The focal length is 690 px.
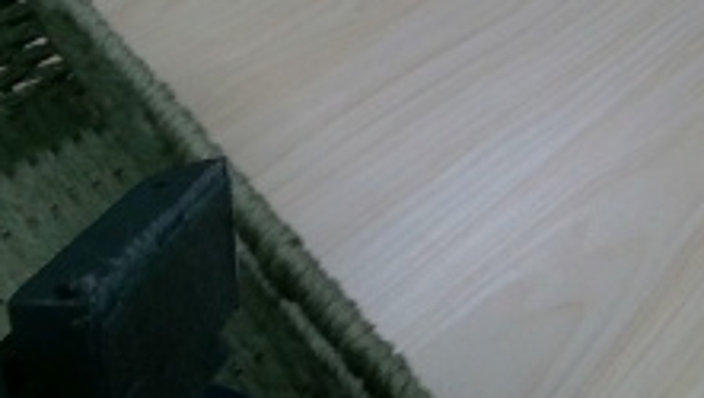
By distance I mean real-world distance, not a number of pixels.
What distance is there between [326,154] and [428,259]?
0.068m

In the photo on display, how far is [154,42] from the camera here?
356 mm

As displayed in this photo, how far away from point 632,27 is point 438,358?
20.8 cm

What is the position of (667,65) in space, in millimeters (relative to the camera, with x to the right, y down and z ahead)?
(158, -67, 327)

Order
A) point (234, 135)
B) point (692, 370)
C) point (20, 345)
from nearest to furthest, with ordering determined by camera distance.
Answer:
point (20, 345), point (692, 370), point (234, 135)

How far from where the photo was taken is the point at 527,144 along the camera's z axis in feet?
0.994

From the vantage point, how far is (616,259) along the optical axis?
26.9cm

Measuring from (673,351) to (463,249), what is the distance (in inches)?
3.46

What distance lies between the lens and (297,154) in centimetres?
31.0

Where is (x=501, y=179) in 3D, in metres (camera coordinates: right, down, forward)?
(0.065, -0.008, 0.294)

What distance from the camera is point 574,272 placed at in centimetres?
26.8

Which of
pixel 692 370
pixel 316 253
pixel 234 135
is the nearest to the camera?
pixel 692 370

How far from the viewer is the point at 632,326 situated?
0.833ft

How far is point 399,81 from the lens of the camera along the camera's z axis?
0.329m

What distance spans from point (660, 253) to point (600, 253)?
0.025 meters

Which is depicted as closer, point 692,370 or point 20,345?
point 20,345

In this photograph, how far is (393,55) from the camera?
339 millimetres

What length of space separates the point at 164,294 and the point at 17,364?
0.015m

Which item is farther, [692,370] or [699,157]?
[699,157]

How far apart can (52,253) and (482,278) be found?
0.165m

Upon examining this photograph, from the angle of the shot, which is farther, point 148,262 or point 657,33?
point 657,33

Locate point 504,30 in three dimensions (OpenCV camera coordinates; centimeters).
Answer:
(7.9, -8.7, 34.5)

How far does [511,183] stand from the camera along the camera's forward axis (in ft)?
0.958
